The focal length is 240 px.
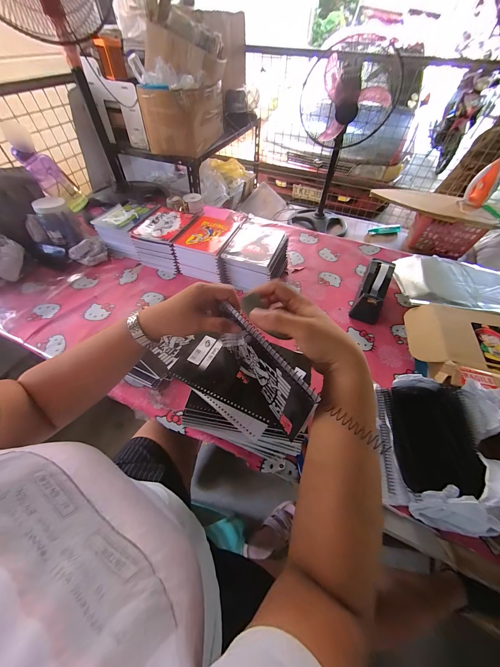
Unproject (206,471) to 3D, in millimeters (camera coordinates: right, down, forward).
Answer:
(-194, 617, 1061)

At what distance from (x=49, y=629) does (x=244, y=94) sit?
1893mm

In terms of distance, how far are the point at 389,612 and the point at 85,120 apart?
6.230 feet

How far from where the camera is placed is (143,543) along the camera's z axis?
215mm

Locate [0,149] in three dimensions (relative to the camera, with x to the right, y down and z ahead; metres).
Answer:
(-0.871, -0.642, 0.831)

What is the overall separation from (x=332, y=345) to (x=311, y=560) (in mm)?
200

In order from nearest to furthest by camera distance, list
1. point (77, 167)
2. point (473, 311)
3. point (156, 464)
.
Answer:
point (156, 464) < point (473, 311) < point (77, 167)

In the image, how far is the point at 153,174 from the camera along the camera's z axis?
139.4cm

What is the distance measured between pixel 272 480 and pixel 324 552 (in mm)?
876

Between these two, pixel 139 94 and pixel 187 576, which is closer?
pixel 187 576

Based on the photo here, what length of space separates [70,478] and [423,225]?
180.3 cm

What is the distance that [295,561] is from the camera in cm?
23.0

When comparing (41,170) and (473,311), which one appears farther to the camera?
(41,170)

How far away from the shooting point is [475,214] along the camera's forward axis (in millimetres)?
1311

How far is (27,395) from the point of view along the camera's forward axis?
32.1 centimetres

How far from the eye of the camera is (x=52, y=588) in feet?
0.528

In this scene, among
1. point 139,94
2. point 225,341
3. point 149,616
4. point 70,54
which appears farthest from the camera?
point 139,94

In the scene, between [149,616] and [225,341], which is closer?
[149,616]

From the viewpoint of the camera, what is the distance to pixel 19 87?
32.92 inches

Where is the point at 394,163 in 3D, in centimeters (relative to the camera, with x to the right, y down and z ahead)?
(123.6, -145.2, 202.9)

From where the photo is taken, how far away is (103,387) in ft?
1.166

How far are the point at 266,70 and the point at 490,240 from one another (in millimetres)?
1642

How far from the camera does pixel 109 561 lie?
0.192 m
